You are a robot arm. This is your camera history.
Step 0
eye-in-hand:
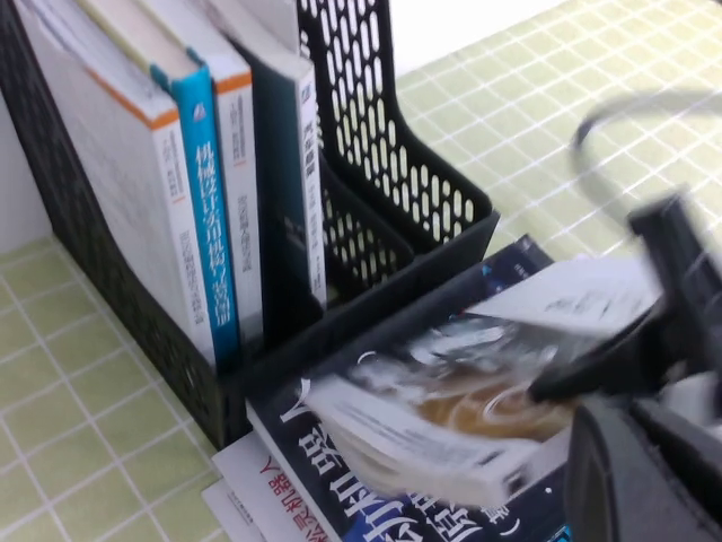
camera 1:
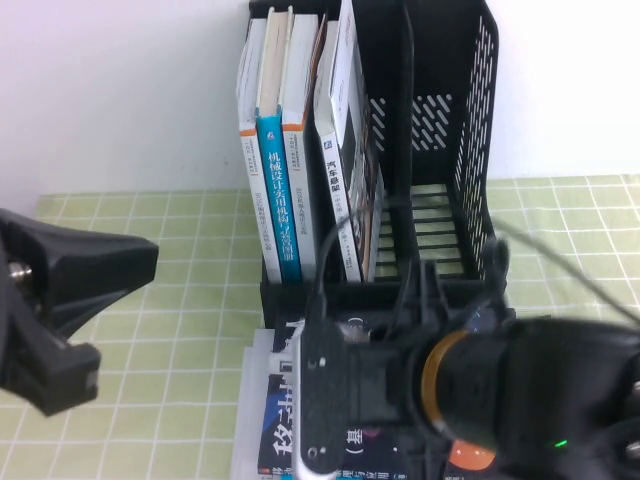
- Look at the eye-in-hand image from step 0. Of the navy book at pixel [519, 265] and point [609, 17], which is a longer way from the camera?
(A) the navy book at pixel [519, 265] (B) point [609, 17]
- (B)
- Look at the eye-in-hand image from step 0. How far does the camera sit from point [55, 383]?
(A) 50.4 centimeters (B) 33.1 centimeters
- (A)
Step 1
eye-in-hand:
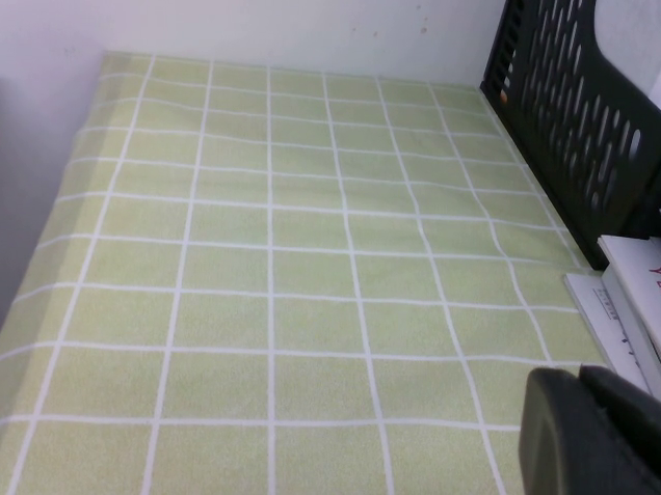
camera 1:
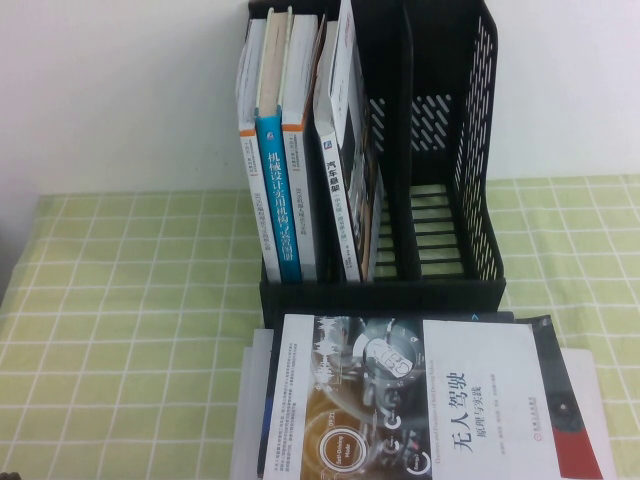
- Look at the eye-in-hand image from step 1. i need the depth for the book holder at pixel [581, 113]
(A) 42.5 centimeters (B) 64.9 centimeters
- (A)
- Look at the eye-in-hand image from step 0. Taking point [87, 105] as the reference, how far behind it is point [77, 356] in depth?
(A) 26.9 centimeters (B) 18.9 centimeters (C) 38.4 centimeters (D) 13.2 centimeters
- (B)
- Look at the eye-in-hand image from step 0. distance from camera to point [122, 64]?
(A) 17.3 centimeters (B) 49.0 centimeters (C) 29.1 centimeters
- (C)
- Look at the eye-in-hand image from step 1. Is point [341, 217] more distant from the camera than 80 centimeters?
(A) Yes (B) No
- (B)
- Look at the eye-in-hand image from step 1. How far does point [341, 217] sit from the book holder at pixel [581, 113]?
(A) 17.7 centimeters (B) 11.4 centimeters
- (A)
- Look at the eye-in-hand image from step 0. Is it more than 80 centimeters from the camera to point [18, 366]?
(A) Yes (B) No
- (B)
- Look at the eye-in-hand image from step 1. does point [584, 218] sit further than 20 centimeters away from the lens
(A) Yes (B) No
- (A)
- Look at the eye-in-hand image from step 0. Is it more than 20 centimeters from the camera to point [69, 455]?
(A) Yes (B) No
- (A)
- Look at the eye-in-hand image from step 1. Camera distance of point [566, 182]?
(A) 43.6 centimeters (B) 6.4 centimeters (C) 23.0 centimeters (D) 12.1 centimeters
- (A)
